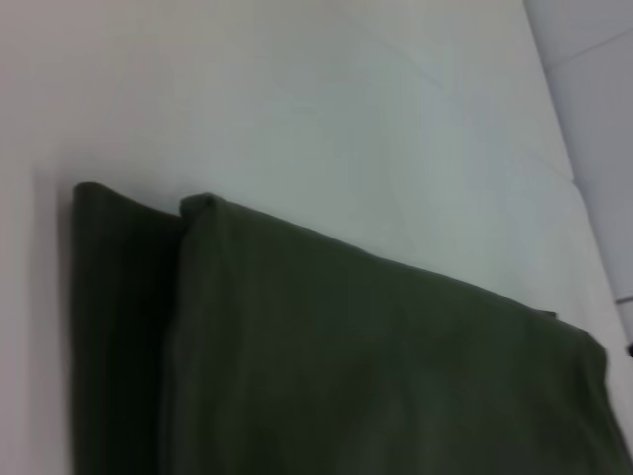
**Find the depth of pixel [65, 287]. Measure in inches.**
8.5

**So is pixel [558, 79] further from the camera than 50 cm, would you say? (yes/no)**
Yes.

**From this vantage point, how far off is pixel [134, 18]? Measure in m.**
0.284

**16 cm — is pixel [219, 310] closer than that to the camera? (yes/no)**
No.

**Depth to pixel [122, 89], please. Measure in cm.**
26.4

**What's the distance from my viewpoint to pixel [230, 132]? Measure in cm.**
31.2

